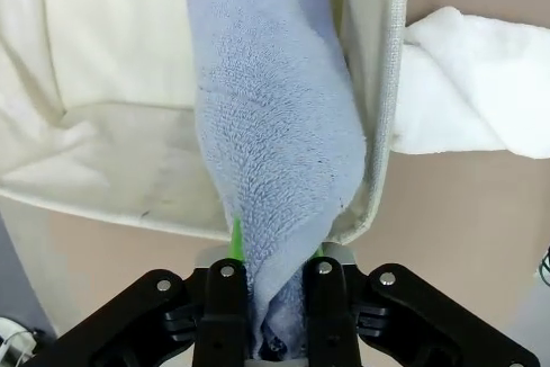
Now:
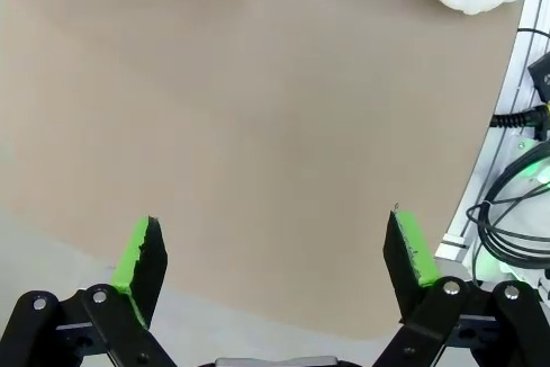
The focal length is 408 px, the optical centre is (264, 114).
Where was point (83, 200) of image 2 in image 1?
hidden
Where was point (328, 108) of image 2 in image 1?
[426, 241]
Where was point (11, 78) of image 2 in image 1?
[86, 259]
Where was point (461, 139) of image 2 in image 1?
[543, 230]
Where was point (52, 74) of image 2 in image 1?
[132, 255]
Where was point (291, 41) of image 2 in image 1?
[387, 198]
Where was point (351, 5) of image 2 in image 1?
[446, 153]
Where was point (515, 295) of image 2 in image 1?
on the gripper
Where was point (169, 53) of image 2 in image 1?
hidden
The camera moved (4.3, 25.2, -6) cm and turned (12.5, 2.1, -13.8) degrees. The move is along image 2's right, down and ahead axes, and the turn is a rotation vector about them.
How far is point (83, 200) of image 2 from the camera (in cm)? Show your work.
Same point in image 1: hidden, so can't triangulate
Depth by eye ≈ 46.5 cm
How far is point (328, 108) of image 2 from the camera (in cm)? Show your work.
Same point in image 1: (426, 241)
Lens distortion: too large to triangulate
Depth by eye ≈ 40.8 cm
